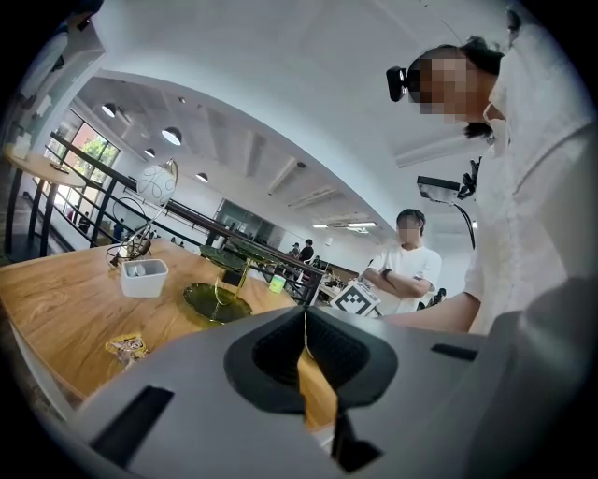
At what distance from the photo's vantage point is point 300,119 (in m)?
1.460

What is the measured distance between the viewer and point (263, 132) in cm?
137.8

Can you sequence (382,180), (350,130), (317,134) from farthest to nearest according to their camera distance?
(382,180) > (350,130) > (317,134)

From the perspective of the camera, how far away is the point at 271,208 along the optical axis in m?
5.903

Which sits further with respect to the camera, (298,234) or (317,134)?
(298,234)

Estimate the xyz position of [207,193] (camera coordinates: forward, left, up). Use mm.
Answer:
(4993, 3804, 1871)

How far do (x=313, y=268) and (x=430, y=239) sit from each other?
3.714 meters

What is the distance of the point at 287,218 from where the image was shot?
6201 millimetres

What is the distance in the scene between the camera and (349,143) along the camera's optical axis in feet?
5.935

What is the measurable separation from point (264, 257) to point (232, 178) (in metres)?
5.931

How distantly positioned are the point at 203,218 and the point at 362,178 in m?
2.070

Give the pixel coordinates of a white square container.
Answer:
(144, 276)

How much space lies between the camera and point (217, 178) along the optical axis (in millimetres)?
4849

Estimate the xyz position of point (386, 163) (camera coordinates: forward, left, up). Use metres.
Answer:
(2.159, -1.535, 1.377)

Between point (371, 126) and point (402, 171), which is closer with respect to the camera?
point (371, 126)

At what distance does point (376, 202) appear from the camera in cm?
201.7

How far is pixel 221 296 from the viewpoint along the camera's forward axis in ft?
1.627

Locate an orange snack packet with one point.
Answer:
[128,348]

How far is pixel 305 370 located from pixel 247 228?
6151 millimetres

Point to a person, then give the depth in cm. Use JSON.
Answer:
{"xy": [409, 266], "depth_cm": 76.0}
